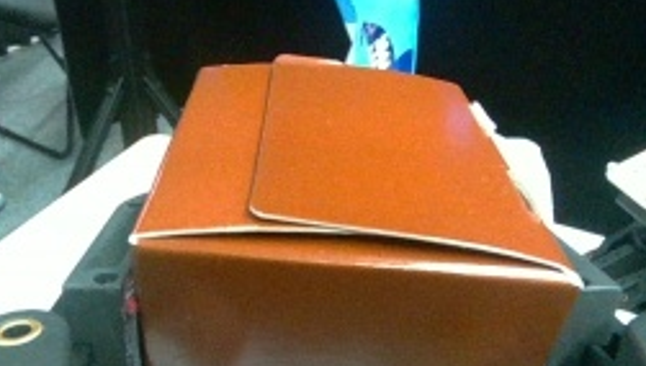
Input: Estimate, in the real 3D scene, the distance from the box at (361, 163) to the surface at (204, 114).
Output: 3.1 centimeters
Input: Estimate how far from the lens the surface at (361, 246) is.
Output: 7.1 centimeters
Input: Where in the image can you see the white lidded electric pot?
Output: not in view
